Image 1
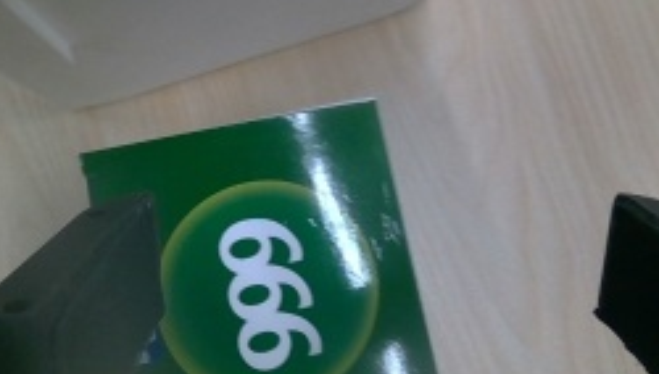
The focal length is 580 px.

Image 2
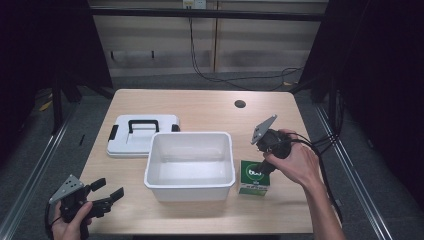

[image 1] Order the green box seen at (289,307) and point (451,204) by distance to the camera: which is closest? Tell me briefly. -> The closer one is the green box seen at (289,307).
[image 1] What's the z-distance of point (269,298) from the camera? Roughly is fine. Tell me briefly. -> About 6 inches from the camera.
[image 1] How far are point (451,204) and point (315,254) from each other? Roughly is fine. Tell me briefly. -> About 4 inches, straight-line.
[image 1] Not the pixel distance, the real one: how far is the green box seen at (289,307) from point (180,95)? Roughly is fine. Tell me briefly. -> Roughly 4 inches.
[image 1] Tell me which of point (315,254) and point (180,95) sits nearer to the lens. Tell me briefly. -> Should be point (315,254).
